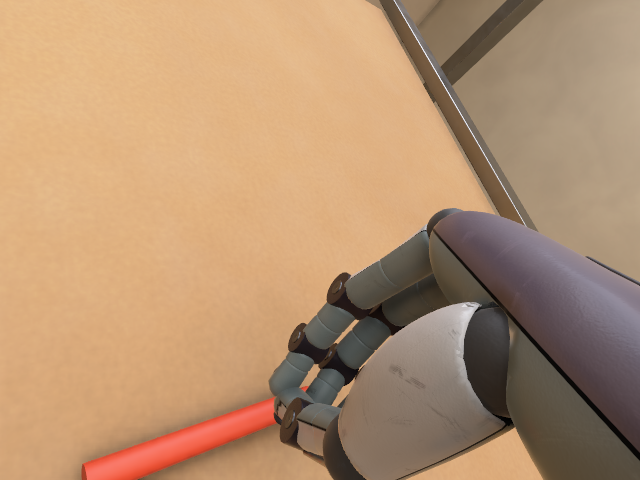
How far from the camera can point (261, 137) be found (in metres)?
0.402

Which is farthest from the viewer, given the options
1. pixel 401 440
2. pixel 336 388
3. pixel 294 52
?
pixel 294 52

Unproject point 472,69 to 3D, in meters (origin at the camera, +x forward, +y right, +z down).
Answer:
(2.025, 0.802, -0.897)

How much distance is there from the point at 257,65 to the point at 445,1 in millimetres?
2168

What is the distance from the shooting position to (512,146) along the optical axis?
186.6 centimetres

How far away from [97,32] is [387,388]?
39.6 cm

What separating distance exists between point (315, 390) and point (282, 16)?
559 mm

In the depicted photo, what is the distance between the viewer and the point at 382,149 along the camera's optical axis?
1.782 ft

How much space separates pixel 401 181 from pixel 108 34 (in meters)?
0.369

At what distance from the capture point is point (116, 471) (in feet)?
0.616

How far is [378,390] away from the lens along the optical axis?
0.090 meters

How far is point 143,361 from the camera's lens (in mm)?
233

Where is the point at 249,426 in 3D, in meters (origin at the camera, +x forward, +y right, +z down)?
(0.236, -0.043, 0.114)

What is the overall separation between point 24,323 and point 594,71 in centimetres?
206.1

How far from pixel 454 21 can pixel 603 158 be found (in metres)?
1.094

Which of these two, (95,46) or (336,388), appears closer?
(336,388)

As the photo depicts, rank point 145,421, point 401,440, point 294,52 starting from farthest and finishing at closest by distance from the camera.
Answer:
point 294,52, point 145,421, point 401,440

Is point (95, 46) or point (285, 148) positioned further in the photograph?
point (285, 148)

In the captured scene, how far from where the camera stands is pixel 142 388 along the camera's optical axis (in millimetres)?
225

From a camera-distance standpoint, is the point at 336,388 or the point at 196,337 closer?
the point at 336,388

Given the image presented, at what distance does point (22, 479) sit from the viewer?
179mm

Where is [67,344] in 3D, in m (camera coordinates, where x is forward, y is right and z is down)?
(0.215, -0.141, 0.058)

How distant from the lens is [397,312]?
0.168 metres
